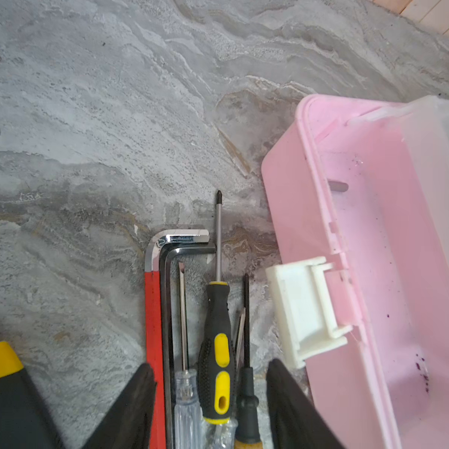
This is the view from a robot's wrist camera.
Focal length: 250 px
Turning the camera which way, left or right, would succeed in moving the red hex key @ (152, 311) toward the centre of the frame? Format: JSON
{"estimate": "left"}
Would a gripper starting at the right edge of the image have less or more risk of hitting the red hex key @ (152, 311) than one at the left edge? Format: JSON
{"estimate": "less"}
